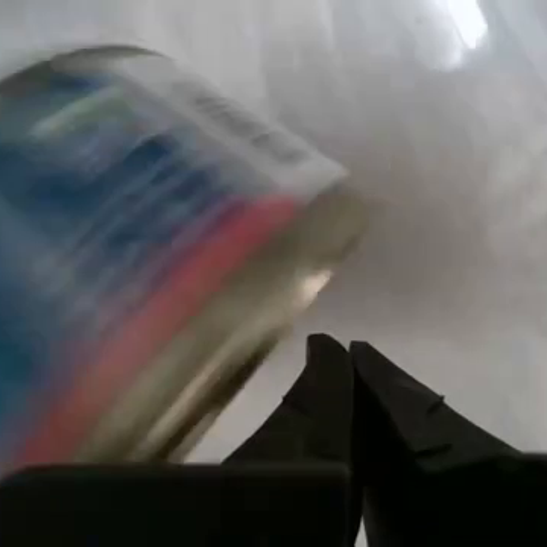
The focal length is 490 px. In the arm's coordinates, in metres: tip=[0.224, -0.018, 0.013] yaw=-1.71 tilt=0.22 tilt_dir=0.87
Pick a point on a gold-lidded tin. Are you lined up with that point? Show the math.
Gold-lidded tin: at (82, 257)
Spot straight below the gripper: (355, 329)
Offset right in the image ≈ -0.047 m
Offset up in the image ≈ 0.026 m
Image right, in the arm's axes = (cos(yaw), sin(yaw)) = (cos(-1.71), sin(-1.71)) = (-0.139, -0.990)
Image up, in the arm's axes = (-sin(yaw), cos(yaw)) = (0.990, -0.139)
Move = offset right × image right + offset up × image up = -0.047 × (-0.139, -0.990) + 0.026 × (0.990, -0.139) = (0.032, 0.043) m
New position = tip + move = (0.224, -0.018) + (0.032, 0.043) = (0.256, 0.025) m
Distance to move = √(0.032² + 0.043²) = 0.054 m
Lined up (within 0.02 m)? 0.054 ≥ 0.02, so no
